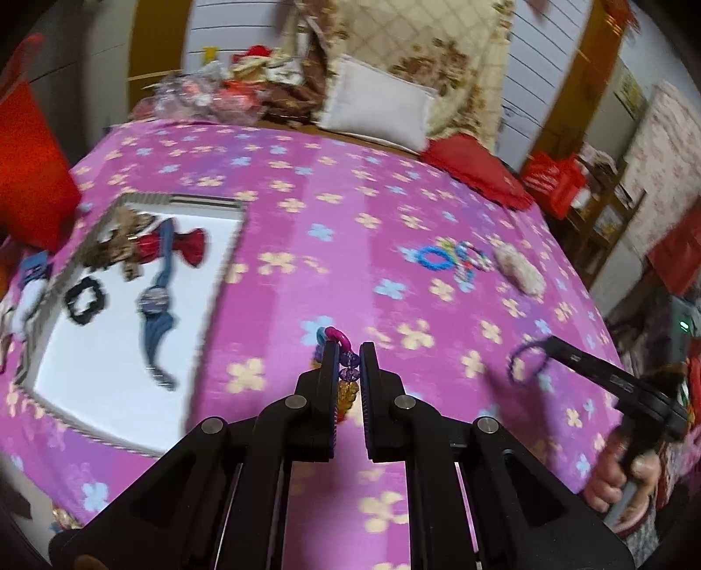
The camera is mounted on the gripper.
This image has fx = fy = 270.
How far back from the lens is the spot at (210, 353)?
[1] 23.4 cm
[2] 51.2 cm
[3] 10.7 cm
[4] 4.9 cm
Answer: 1
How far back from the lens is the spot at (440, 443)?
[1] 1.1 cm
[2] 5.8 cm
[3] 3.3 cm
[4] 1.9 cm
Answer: 2
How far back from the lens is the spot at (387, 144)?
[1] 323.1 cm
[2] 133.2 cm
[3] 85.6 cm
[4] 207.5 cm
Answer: 3
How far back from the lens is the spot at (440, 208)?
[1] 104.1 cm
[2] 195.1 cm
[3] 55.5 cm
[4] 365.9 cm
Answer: 3
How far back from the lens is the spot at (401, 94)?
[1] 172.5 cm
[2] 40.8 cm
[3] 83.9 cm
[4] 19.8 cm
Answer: 3
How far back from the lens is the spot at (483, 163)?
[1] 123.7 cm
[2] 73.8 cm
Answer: 2
